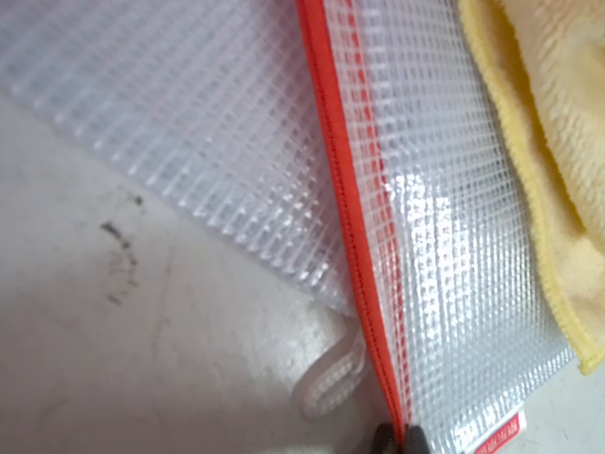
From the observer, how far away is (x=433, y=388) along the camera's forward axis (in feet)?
0.326

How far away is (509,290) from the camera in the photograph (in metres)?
0.107

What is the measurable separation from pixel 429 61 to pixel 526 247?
2.53 inches

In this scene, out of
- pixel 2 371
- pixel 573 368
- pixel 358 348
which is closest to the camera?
pixel 2 371

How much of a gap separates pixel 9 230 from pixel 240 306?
0.035 m

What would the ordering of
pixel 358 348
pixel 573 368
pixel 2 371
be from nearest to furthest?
1. pixel 2 371
2. pixel 358 348
3. pixel 573 368

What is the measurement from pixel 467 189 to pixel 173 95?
0.070 metres

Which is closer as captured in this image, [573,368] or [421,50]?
[421,50]

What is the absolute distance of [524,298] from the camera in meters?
0.111

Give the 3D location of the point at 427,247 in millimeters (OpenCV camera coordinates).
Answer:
(33, 5, 93)

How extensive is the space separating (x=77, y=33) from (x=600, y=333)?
0.167 metres

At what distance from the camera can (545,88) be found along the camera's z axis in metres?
0.086

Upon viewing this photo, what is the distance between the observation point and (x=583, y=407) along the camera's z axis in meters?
0.134

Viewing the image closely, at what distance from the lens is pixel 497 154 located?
9.8 centimetres

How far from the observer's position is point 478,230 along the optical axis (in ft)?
0.321

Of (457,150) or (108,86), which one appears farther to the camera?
(457,150)

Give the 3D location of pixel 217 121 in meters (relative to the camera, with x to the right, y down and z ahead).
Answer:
(-0.014, -0.018, 0.073)

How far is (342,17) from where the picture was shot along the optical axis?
0.252 feet

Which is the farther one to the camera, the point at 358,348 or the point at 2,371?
the point at 358,348

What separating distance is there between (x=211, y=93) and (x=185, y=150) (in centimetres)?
1.0

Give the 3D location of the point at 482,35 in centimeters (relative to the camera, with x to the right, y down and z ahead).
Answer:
(4.6, -4.6, 8.9)

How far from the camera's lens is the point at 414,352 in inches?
3.78
